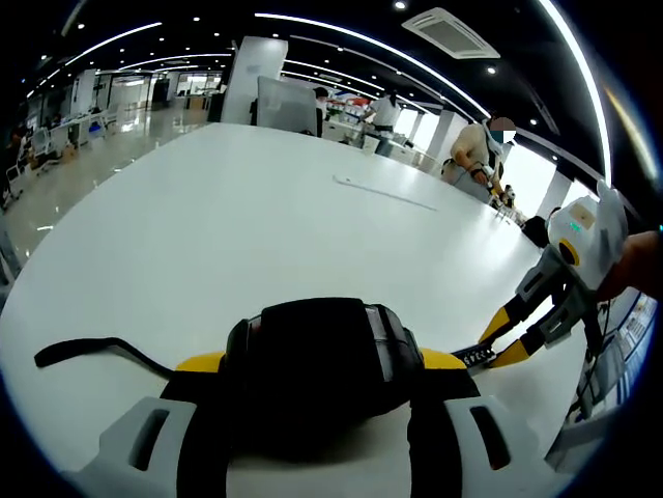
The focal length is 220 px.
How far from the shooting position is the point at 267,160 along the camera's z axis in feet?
1.52

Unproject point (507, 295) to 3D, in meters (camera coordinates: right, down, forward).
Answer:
(0.351, 0.081, 0.312)

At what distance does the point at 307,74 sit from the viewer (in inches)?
173.68

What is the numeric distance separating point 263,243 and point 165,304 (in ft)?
0.40

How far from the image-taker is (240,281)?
179 mm

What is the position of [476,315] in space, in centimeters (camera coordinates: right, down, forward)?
(20.1, 8.4, 23.5)

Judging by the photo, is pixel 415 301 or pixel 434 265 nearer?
pixel 415 301

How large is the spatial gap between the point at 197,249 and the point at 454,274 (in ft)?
1.15

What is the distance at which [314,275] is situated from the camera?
0.21m

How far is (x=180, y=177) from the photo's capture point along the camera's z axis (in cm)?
29.2

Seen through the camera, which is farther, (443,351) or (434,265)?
(434,265)

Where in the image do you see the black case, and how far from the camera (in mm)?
[316,336], 69 mm

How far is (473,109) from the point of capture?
130.39 inches

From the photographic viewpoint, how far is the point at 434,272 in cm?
28.7

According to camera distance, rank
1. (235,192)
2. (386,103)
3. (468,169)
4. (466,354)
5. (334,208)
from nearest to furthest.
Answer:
(466,354), (235,192), (334,208), (468,169), (386,103)

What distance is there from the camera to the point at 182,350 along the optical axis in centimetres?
11.4

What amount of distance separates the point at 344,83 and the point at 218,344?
21.120ft

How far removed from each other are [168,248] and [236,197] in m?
0.14
